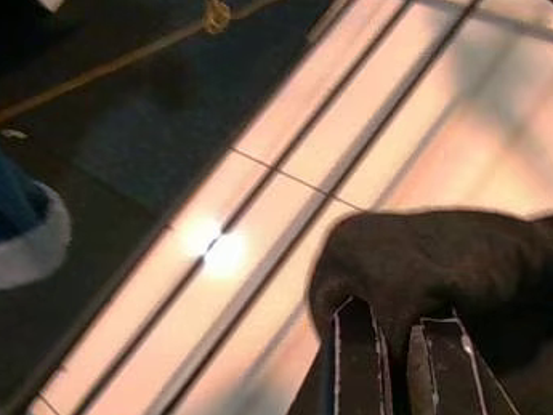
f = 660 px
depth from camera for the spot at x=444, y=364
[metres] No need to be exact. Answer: approximately 0.08 m
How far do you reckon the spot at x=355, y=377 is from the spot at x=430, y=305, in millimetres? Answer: approximately 18 mm
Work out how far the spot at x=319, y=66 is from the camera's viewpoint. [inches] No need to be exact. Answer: approximately 44 in
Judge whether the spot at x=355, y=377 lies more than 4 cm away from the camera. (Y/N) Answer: Y
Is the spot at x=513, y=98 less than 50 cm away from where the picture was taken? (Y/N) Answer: N
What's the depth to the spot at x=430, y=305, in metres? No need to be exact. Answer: approximately 0.09 m
